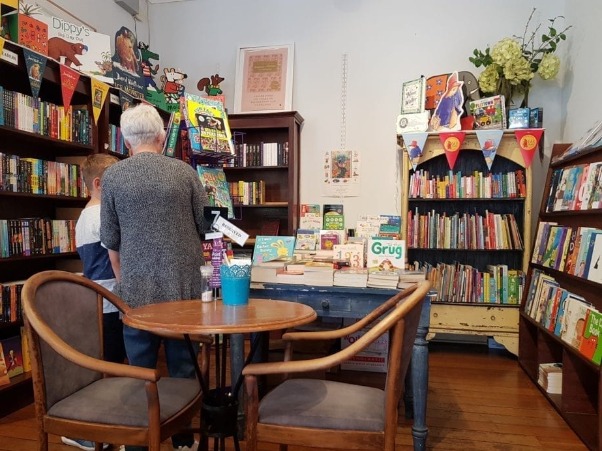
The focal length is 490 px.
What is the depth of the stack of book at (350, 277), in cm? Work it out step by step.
Edges: (333, 276), (368, 278)
Real size ≈ 16.5 cm
Apparent size = √((368 − 333)² + (278 − 276)²) = 35 px
Depth = focal length × real size / apparent size = 490 × 16.5 / 35 = 231.0 cm
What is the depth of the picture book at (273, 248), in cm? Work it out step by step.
Edges: (253, 249), (294, 249)
Real size ≈ 22.1 cm
Apparent size = 294 − 253 = 41 px
Depth = focal length × real size / apparent size = 490 × 22.1 / 41 = 264.1 cm
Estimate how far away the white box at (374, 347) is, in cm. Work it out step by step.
Edges: (340, 339), (388, 343)
Real size ≈ 32.5 cm
Apparent size = √((388 − 340)² + (343 − 339)²) = 48 px
Depth = focal length × real size / apparent size = 490 × 32.5 / 48 = 331.8 cm
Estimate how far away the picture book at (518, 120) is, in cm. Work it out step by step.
Edges: (507, 118), (529, 118)
Real size ≈ 17.1 cm
Apparent size = 529 − 507 = 22 px
Depth = focal length × real size / apparent size = 490 × 17.1 / 22 = 380.9 cm
